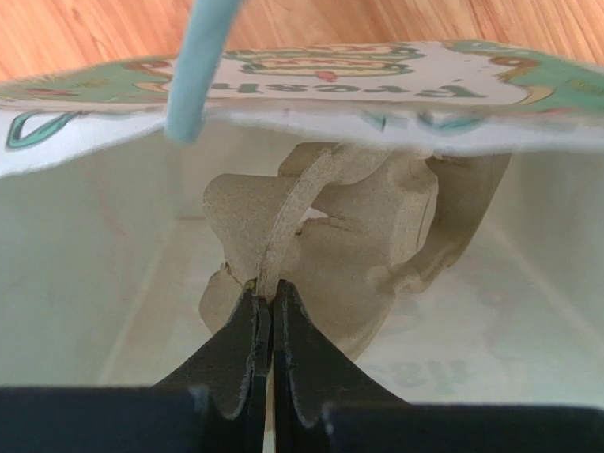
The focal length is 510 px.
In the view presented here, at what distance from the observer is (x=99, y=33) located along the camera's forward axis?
0.45 meters

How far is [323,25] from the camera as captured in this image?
14.30 inches

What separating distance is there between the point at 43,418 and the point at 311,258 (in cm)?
12.6

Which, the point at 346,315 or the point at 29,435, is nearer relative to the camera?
the point at 29,435

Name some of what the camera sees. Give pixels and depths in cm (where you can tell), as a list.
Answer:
- pulp cup carrier [356,238]: 15.7 cm
- paper bag [0,262]

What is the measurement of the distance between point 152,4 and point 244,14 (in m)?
0.09

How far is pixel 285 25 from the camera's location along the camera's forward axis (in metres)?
0.38

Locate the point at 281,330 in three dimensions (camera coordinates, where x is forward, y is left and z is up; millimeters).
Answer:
(105, 4, -21)

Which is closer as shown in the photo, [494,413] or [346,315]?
[494,413]

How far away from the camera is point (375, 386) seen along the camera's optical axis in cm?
7.7

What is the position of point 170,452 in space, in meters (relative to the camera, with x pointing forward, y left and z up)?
(0.031, 0.008, -0.014)

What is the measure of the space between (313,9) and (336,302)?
0.27m

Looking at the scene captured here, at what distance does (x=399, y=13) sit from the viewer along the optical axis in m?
0.34

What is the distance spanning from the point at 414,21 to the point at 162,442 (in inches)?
13.72

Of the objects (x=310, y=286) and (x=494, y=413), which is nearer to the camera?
(x=494, y=413)

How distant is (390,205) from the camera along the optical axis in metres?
0.15

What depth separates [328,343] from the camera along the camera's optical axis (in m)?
0.10

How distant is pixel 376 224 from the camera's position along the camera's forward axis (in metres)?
0.15
